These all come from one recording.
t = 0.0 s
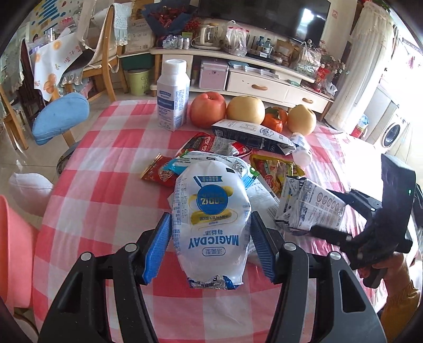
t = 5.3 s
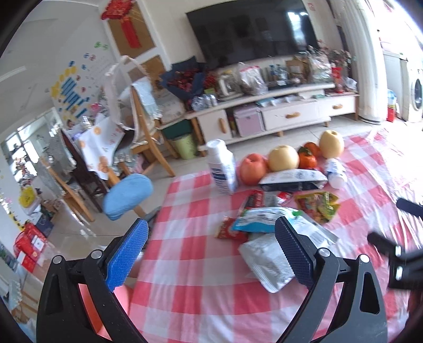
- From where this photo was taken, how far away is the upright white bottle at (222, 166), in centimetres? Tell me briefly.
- Estimated at 35.4 cm.
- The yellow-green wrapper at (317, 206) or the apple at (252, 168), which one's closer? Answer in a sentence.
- That would be the yellow-green wrapper.
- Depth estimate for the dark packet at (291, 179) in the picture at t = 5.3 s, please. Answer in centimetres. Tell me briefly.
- 30.1 cm or so.
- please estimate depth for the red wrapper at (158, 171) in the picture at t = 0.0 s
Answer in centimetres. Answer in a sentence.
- The depth is 21.7 cm.
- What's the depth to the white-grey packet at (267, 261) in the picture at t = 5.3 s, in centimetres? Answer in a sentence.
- Its depth is about 19.3 cm.
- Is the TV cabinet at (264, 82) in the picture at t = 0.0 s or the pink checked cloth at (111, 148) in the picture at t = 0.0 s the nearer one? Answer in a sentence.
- The pink checked cloth is closer.
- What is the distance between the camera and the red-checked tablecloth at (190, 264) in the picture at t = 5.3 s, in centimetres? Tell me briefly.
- Maybe 28.0 cm.
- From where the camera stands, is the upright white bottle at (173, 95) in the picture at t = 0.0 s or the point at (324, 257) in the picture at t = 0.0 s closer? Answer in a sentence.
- That's the point at (324, 257) in the picture at t = 0.0 s.
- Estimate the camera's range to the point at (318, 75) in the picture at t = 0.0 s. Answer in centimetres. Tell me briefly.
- Around 108.9 cm.
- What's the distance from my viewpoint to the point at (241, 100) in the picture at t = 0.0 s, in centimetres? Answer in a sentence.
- Its depth is about 29.0 cm.
